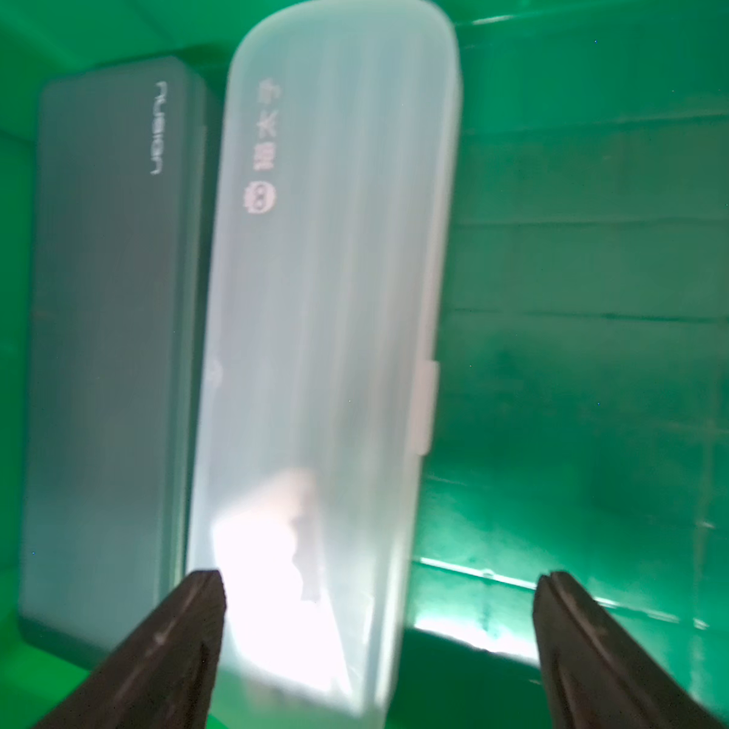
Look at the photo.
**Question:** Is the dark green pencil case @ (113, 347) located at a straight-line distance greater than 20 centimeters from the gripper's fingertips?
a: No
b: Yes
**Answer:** a: No

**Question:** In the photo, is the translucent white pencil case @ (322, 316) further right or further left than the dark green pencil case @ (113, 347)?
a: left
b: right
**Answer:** b: right

